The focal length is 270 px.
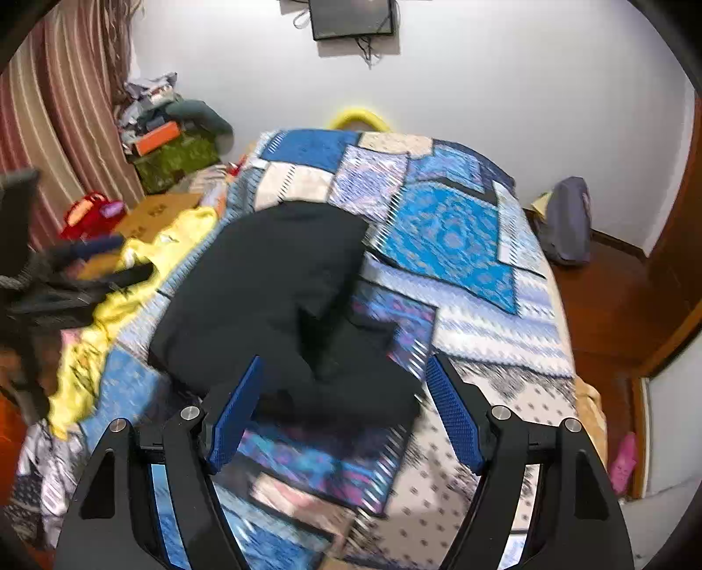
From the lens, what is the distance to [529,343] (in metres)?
0.323

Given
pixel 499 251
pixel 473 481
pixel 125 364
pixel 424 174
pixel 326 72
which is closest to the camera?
pixel 473 481

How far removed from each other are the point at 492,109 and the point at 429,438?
4.610 feet

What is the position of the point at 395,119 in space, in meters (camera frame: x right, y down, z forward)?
(0.275, -0.881, 1.175)

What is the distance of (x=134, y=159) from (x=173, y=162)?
0.363 metres

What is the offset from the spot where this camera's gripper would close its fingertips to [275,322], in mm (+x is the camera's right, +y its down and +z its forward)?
(-59, -8, 102)

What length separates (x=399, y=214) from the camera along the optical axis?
49.1cm

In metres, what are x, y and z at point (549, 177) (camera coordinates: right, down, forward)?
(1.133, -0.616, 1.059)

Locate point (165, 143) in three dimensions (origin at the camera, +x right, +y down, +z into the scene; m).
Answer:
(-1.014, -0.842, 1.135)

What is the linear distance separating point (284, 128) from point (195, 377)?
1.572 m

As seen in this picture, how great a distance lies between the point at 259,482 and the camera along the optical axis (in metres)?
0.187

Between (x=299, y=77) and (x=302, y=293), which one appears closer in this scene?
(x=302, y=293)

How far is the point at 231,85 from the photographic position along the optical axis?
1195 millimetres

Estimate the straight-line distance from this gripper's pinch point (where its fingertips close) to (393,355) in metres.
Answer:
0.191

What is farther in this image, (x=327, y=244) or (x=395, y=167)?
(x=395, y=167)

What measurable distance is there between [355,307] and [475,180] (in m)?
0.445

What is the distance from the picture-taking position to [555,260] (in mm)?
1024

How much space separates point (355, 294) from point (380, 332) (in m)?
0.070

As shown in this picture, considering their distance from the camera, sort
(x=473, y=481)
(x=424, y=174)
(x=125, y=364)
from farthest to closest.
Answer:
(x=424, y=174), (x=125, y=364), (x=473, y=481)

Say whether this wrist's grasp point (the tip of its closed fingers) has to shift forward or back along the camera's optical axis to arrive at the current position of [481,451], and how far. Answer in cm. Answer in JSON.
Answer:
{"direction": "back", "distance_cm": 7.1}

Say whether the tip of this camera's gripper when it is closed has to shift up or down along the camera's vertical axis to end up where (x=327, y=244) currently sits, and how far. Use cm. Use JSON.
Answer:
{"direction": "up", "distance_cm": 8.4}

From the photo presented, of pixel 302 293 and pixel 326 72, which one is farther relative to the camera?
pixel 326 72

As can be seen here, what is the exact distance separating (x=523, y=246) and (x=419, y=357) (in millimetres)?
348

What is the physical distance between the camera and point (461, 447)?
0.224ft

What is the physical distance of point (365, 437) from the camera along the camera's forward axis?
0.231m

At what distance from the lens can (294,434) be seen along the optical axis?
0.754ft

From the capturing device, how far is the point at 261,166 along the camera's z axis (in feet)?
1.964
